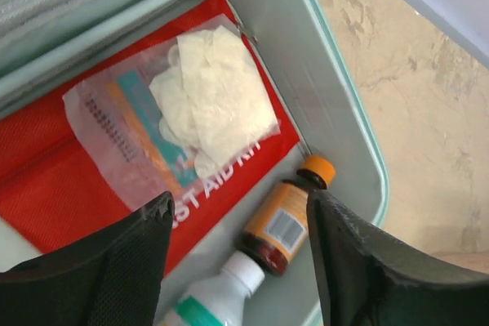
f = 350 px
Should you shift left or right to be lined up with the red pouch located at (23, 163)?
From what I can see, left.
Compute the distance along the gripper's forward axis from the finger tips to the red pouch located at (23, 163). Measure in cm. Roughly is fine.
Close to 3 cm.
